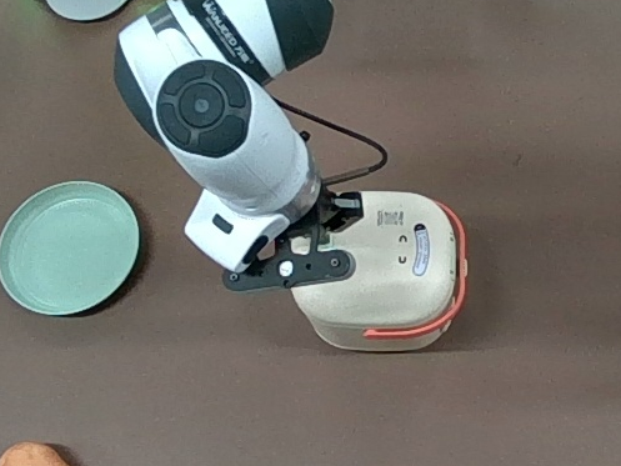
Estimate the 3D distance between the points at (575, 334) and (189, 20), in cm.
67.3
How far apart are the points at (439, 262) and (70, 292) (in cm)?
54.2
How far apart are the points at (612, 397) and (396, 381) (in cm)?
28.2
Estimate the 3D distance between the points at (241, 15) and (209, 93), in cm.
8.6
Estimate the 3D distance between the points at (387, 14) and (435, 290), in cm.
54.7
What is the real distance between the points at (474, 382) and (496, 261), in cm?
17.4
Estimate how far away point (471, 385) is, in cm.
108.0
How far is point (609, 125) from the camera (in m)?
1.213
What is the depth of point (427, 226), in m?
0.950
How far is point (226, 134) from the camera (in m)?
0.574
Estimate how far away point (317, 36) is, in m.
0.654
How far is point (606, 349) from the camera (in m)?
1.096
